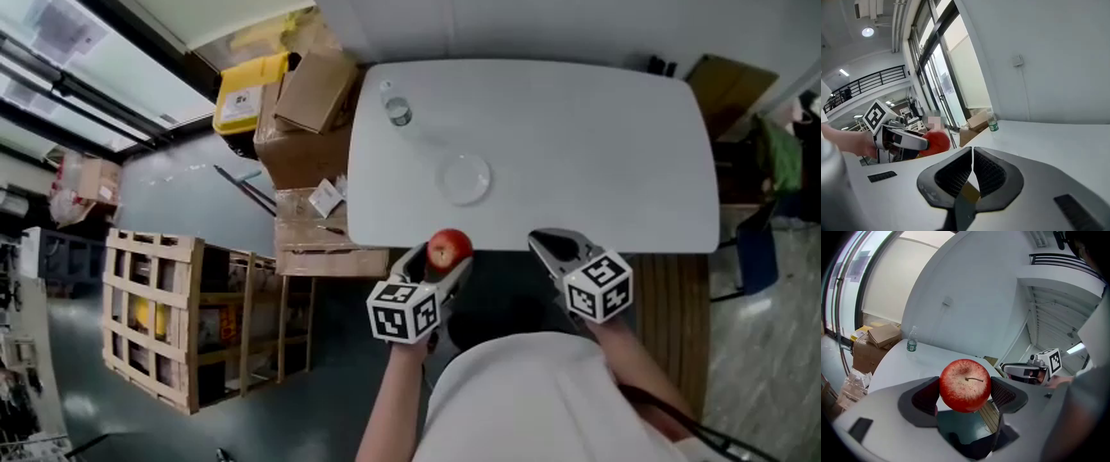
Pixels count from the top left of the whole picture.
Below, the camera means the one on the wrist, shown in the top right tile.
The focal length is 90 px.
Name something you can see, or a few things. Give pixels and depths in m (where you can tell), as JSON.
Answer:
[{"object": "apple", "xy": [937, 142], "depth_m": 0.196}, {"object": "clear water bottle", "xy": [992, 124]}]

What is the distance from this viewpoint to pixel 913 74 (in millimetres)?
3190

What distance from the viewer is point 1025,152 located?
1.209 ft

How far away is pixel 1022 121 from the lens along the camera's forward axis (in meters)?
0.625

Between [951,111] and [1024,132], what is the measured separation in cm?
204.1

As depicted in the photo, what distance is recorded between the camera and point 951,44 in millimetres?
1321

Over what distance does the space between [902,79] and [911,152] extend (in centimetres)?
483.0

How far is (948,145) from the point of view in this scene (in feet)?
0.690

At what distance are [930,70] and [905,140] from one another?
2.638m

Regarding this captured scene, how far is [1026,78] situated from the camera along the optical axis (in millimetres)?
525

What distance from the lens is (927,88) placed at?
112.80 inches

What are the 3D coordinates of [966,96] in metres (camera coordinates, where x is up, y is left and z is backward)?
(0.369, -0.014, -1.646)

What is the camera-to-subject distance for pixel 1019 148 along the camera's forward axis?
1.346 ft

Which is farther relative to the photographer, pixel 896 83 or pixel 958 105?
pixel 896 83

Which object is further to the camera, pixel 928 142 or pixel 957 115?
pixel 957 115

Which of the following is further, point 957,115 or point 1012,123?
point 957,115

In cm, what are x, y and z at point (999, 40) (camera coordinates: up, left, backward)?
(62.0, -26.9, -51.6)

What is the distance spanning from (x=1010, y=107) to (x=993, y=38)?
653 millimetres
